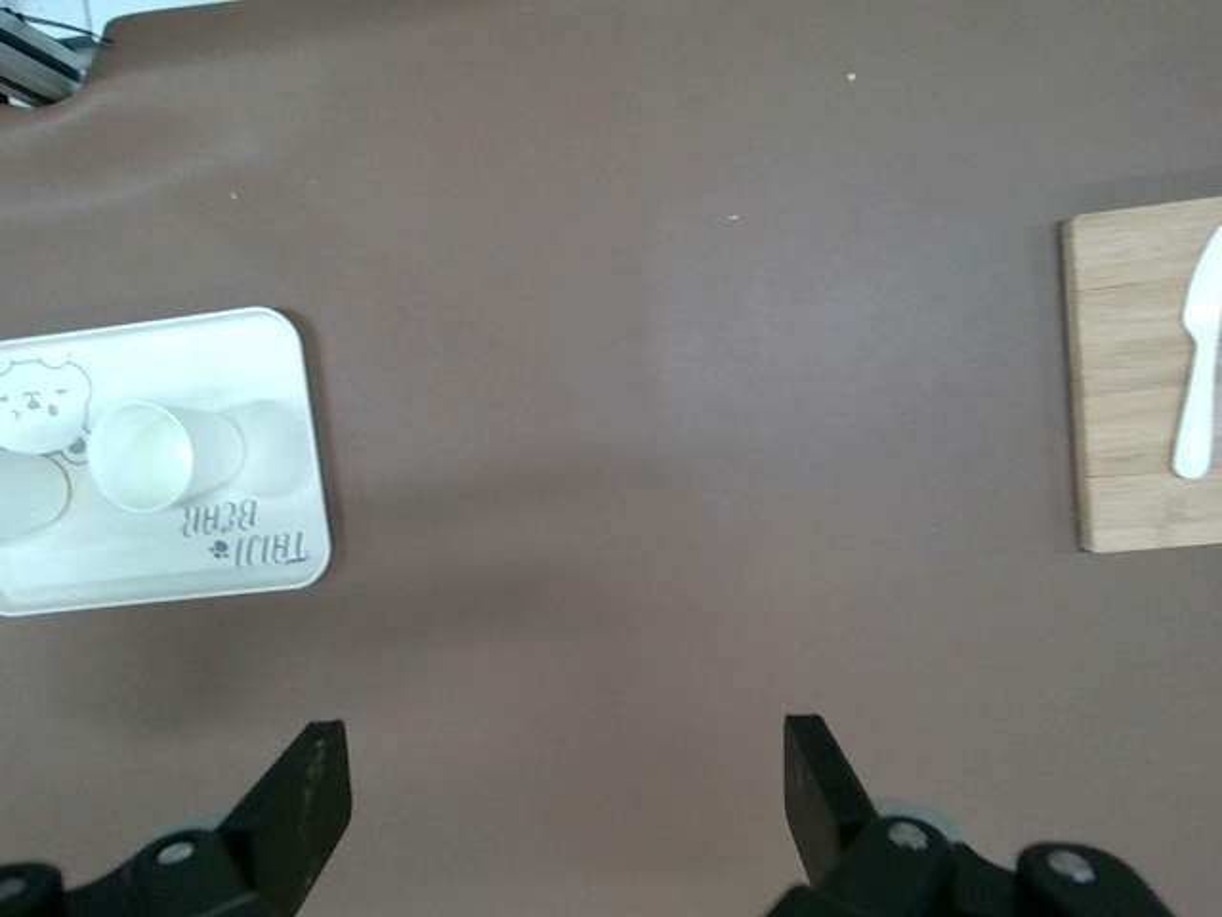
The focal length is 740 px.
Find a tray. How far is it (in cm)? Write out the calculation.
Position in the image: (252, 535)
Edge pixels: (140, 323), (167, 599)
Apparent span = √((167 - 140)² + (599 - 323)²) = 277 px
Real span ≈ 22.2 cm
Distance from the camera = focal length × real span / apparent span = 740 × 22.2 / 277 = 59.3 cm
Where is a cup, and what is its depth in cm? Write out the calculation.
Position in the image: (159, 457)
Edge pixels: (166, 407), (166, 507)
Apparent span = 507 - 407 = 100 px
Real span ≈ 7.7 cm
Distance from the camera = focal length × real span / apparent span = 740 × 7.7 / 100 = 57.0 cm
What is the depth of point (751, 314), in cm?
54.2
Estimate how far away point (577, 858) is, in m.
0.589
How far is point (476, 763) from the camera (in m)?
0.589
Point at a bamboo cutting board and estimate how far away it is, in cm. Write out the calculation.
Position in the image: (1131, 258)
Edge pixels: (1141, 210), (1161, 547)
Apparent span = √((1161 - 1141)² + (547 - 210)²) = 338 px
Real span ≈ 23.6 cm
Distance from the camera = focal length × real span / apparent span = 740 × 23.6 / 338 = 51.7 cm
